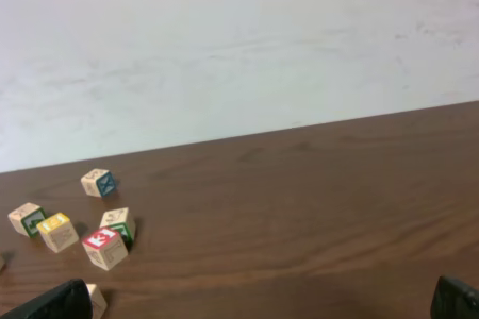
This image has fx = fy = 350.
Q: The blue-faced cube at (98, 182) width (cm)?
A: about 4.3 centimeters
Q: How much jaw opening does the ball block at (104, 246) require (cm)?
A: about 3.6 centimeters
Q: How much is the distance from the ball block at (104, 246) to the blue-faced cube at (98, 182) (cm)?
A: about 15.7 centimeters
